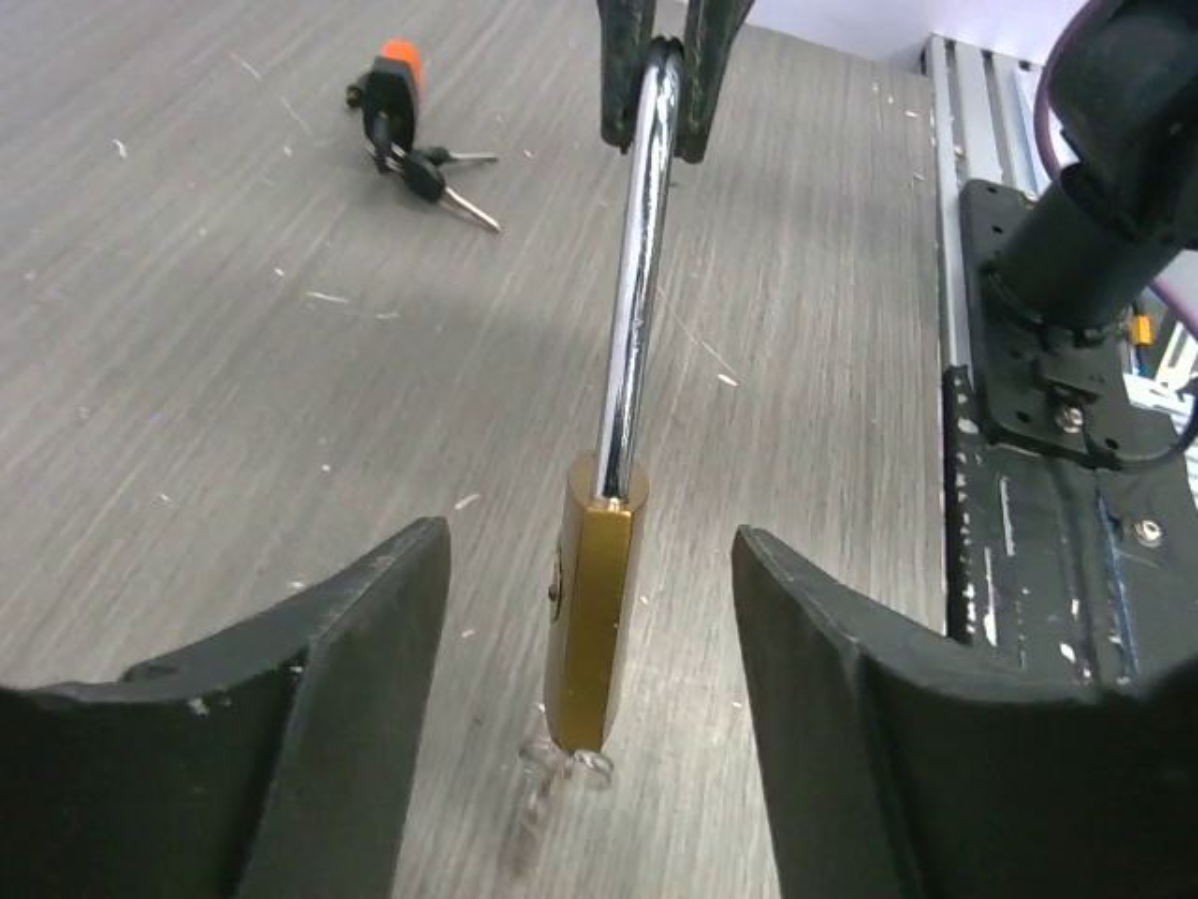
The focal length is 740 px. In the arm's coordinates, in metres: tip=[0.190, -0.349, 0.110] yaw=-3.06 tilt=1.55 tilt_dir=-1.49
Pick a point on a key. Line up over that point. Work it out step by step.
Key: at (422, 176)
Spot straight below the gripper: (588, 536)
Gap right in the picture ≈ -0.072 m
Gap up in the picture ≈ 0.232 m
Picture right, in the arm's axes = (cos(yaw), sin(yaw)) = (cos(-3.06), sin(-3.06)) = (-0.997, -0.082)
Picture up, in the arm's axes = (-sin(yaw), cos(yaw)) = (0.082, -0.997)
Move = gap right × picture right + gap up × picture up = -0.072 × (-0.997, -0.082) + 0.232 × (0.082, -0.997) = (0.091, -0.225) m
New position = tip + move = (0.190, -0.349) + (0.091, -0.225) = (0.281, -0.574) m
Length of the move = √(0.091² + (-0.225)²) = 0.243 m
Already lined up (within 0.02 m)? 0.243 ≥ 0.02, so no
